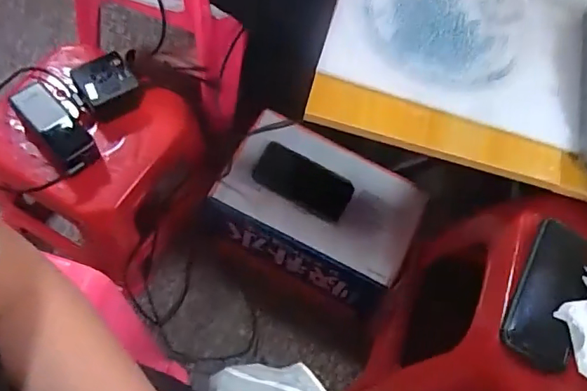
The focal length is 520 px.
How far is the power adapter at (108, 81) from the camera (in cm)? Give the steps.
Edges: (78, 93), (129, 67)
Real size across the line of sight ≈ 8.3 cm
Size in the image = √((129 − 78)² + (93 − 67)²) = 57 px
Distance = focal length × real size ÷ size in the image = 520 × 8.3 ÷ 57 = 75.7 cm
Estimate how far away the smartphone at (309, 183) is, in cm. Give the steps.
Edges: (258, 158), (347, 206)
Real size across the line of sight ≈ 17.2 cm
Size in the image = √((347 − 258)² + (206 − 158)²) = 101 px
Distance = focal length × real size ÷ size in the image = 520 × 17.2 ÷ 101 = 88.6 cm
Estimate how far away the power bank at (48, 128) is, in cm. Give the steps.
Edges: (29, 83), (83, 168)
Real size across the line of sight ≈ 13.9 cm
Size in the image = √((83 − 29)² + (168 − 83)²) = 101 px
Distance = focal length × real size ÷ size in the image = 520 × 13.9 ÷ 101 = 71.6 cm
